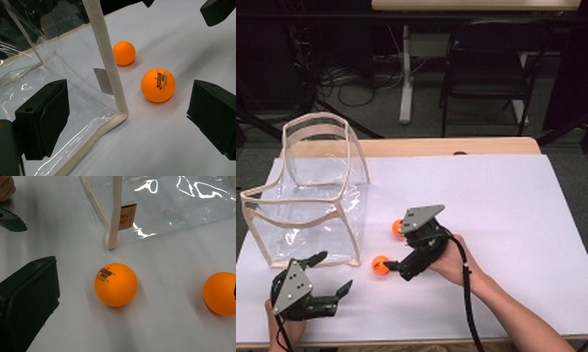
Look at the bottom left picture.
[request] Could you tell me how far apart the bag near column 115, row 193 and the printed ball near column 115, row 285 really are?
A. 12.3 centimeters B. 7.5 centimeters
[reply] B.
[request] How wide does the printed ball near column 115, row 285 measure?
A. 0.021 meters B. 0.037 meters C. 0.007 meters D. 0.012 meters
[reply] B.
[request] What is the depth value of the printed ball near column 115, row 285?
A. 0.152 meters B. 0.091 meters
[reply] A.
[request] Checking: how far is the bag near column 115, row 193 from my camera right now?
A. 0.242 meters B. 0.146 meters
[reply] B.
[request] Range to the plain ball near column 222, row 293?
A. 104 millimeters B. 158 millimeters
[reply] B.
